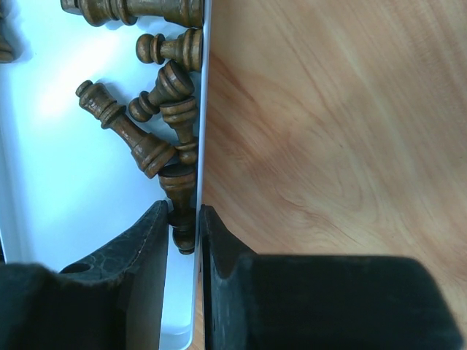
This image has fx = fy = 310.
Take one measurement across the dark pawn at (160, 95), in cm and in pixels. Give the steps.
Physical size ≈ 2.9 cm
Edges: (134, 119), (186, 72)
Size in pixels = √((186 − 134)² + (119 − 72)²) = 70 px
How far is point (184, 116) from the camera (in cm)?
12.1
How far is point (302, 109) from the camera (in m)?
0.139
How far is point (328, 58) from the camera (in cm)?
12.7
